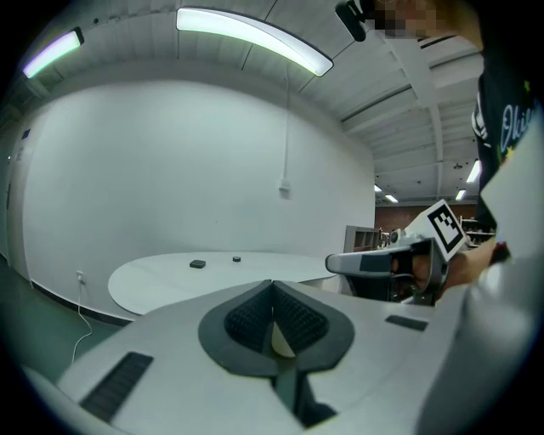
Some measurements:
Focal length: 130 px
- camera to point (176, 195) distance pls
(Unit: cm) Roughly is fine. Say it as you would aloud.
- Seventy-five centimetres
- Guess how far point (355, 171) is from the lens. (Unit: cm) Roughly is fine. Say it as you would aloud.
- One hundred sixty-five centimetres
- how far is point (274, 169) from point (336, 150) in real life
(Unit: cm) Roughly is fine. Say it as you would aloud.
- One hundred centimetres
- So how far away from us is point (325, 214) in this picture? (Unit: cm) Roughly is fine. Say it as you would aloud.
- One hundred thirty-five centimetres
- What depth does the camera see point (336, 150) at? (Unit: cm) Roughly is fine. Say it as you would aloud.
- One hundred forty-five centimetres
